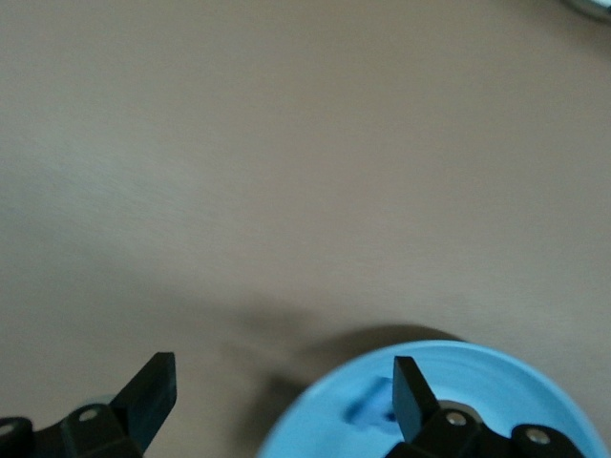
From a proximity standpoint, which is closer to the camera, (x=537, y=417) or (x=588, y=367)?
(x=537, y=417)

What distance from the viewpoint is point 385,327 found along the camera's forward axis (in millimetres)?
218

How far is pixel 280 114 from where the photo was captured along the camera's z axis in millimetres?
223

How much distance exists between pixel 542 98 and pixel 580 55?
41 millimetres

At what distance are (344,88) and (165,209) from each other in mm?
130

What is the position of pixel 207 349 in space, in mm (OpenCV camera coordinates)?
(-57, 66, 209)

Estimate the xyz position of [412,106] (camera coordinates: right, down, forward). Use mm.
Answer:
(65, -79, 231)

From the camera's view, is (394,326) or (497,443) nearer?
(497,443)

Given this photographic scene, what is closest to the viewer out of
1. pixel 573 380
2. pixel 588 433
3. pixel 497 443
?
pixel 497 443

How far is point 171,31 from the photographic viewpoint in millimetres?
221

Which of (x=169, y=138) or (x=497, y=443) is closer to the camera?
(x=497, y=443)

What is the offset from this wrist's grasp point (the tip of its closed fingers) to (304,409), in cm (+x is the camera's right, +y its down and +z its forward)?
(0.8, 3.1, 2.9)

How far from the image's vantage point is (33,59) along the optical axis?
0.213 meters

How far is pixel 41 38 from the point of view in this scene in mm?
214

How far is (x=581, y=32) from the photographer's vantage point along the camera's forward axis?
0.245m

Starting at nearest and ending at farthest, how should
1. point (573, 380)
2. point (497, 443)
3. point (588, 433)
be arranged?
1. point (497, 443)
2. point (588, 433)
3. point (573, 380)

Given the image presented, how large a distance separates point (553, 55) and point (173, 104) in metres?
0.246

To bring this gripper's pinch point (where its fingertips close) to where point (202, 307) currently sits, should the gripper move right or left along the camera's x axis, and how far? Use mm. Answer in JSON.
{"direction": "left", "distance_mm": 50}

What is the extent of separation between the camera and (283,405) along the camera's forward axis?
8.26 inches

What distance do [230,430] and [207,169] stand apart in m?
0.150

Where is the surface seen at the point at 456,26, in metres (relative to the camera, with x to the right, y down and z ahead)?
(0.096, -0.134, 0.238)

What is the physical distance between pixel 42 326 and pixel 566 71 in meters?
0.357

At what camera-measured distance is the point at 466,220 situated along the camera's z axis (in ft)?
0.748

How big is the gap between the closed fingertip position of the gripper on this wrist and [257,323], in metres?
0.053

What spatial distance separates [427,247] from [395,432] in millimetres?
108

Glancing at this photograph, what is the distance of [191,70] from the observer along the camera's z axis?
22.0 centimetres

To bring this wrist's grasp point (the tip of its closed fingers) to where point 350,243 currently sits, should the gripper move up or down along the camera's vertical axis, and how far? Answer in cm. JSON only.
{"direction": "up", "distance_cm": 5.6}
